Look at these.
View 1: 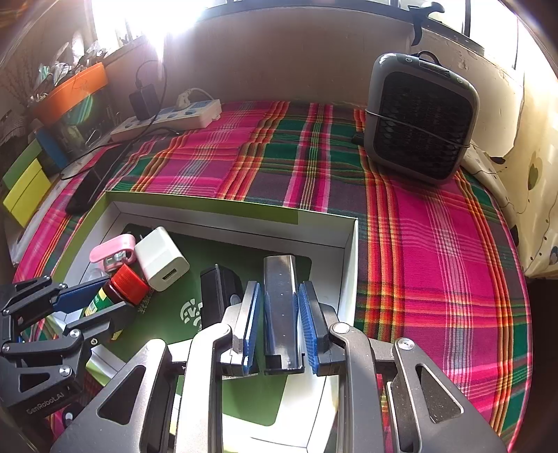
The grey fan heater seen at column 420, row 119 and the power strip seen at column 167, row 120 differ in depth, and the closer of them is the grey fan heater.
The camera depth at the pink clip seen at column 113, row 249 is 0.138 m.
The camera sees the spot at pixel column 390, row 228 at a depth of 0.164 m.
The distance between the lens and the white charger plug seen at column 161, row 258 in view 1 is 0.133 m.
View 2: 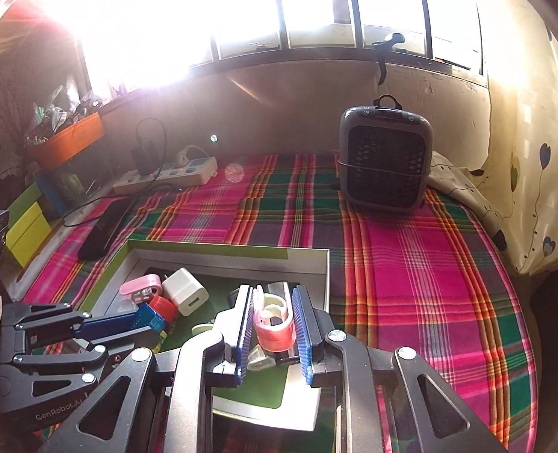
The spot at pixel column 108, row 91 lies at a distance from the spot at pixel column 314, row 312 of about 0.733 m.
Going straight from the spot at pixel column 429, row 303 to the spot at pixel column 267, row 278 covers 0.161 m.
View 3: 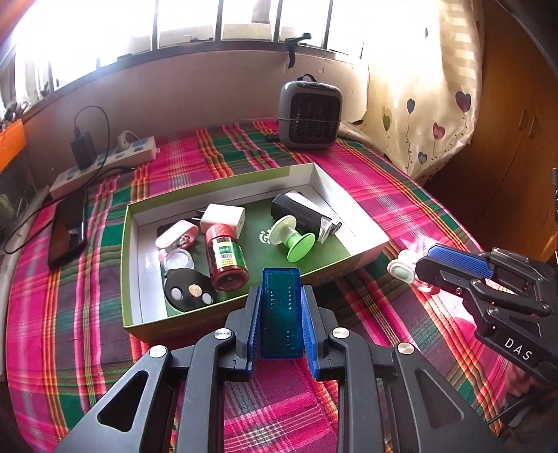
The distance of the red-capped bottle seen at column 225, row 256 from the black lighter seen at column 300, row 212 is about 0.092 m.
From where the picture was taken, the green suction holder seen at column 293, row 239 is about 0.190 m away.
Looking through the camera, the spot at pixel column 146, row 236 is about 0.208 m away.
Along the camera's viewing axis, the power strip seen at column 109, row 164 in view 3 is 0.286 m out.
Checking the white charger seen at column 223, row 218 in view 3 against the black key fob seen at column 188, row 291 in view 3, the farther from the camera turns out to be the white charger.
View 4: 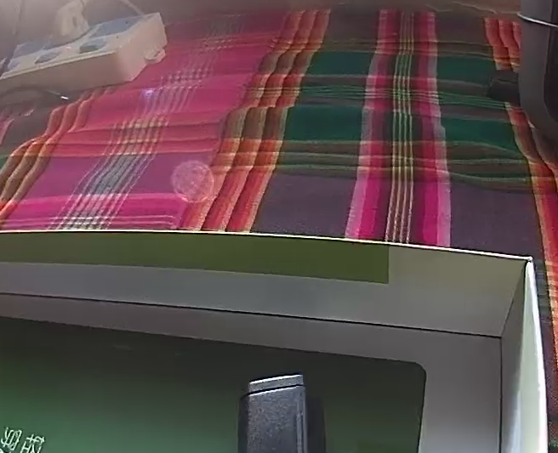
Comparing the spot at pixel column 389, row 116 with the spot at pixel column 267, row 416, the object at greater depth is the spot at pixel column 389, row 116.
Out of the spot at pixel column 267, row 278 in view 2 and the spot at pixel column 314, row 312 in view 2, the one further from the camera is the spot at pixel column 267, row 278 in view 2.
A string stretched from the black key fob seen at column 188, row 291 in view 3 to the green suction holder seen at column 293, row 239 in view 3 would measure 0.099 m.
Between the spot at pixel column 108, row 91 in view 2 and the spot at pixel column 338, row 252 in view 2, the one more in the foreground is the spot at pixel column 338, row 252 in view 2.
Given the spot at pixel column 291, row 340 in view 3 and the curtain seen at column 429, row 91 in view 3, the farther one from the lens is the curtain seen at column 429, row 91 in view 3.
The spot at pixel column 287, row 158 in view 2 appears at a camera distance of 0.445 m.
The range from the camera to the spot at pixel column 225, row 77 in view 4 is 0.310 m.
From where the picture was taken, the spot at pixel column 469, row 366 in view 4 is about 0.140 m away.
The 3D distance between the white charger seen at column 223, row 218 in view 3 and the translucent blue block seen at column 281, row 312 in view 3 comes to 0.126 m.
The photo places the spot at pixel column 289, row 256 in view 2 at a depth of 0.209 m.
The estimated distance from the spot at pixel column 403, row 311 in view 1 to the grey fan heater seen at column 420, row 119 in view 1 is 0.170 m.
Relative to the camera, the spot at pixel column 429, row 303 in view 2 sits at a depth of 0.177 m.
